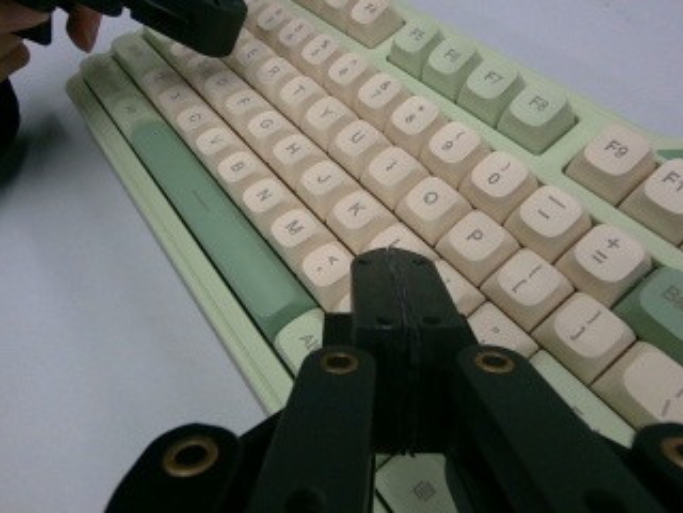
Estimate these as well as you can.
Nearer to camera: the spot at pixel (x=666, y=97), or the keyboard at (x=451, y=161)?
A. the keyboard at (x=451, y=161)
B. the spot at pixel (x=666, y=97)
A
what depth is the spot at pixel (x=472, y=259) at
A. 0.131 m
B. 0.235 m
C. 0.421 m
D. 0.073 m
A
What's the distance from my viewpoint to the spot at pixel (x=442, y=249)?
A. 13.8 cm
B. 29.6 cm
A
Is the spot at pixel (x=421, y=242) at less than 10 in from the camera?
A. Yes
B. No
A
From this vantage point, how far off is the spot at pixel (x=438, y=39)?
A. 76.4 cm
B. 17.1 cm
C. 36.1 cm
B
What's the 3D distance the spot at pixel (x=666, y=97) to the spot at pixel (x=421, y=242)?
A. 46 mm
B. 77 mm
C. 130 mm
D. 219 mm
C
